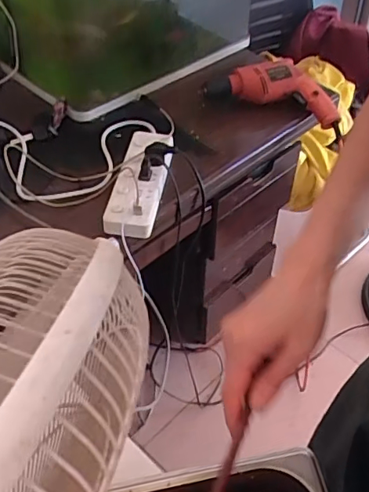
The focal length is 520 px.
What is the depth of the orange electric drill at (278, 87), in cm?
99.0
